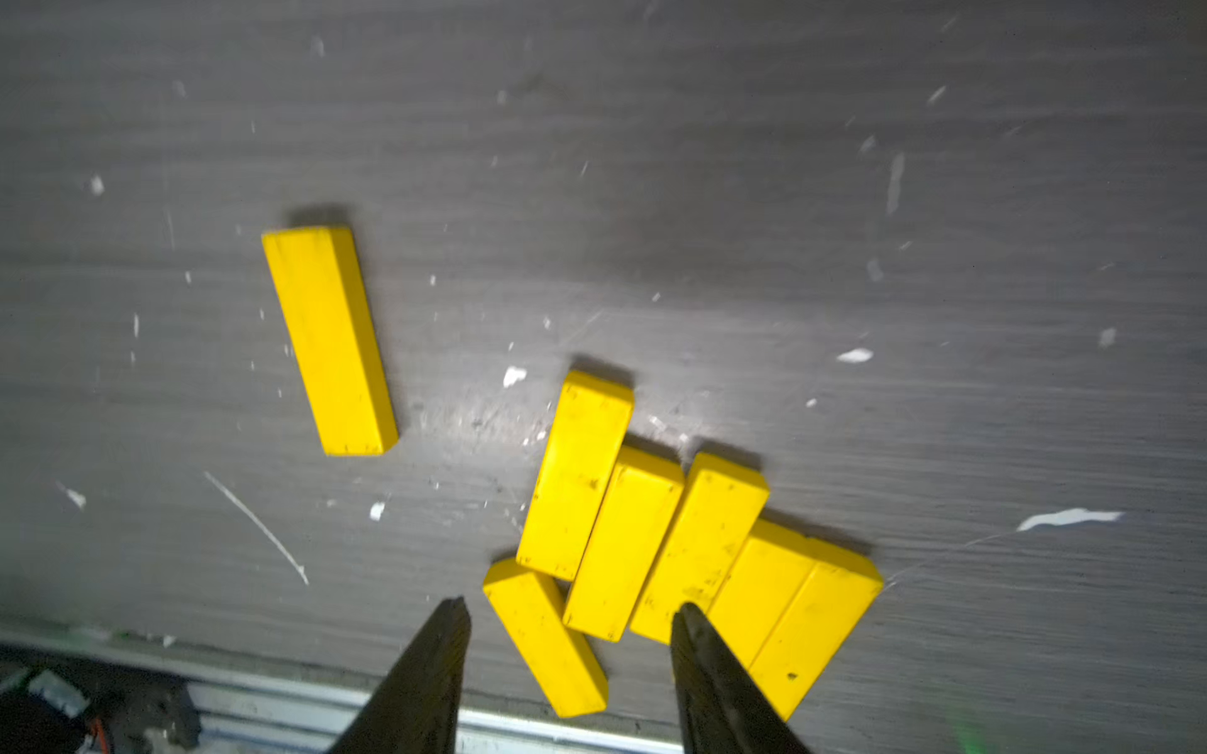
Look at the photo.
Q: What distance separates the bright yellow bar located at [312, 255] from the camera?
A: 16.7 centimeters
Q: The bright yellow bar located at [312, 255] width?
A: 3.4 centimeters
